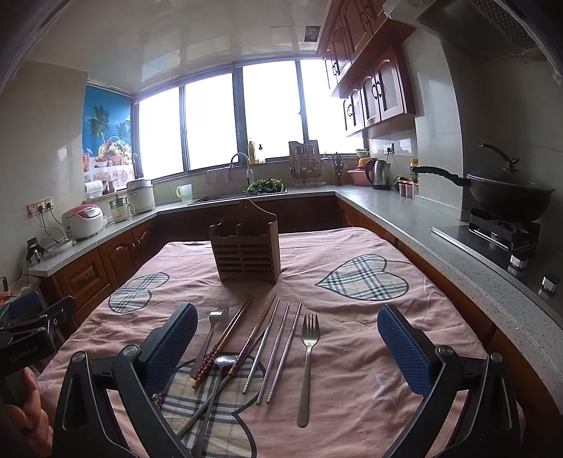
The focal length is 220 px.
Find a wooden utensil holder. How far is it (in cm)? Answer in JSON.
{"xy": [245, 250], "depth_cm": 47.2}
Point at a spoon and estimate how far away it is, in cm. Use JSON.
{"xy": [220, 373], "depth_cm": 24.6}
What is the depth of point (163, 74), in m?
1.553
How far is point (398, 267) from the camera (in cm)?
47.1
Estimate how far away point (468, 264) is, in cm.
33.2
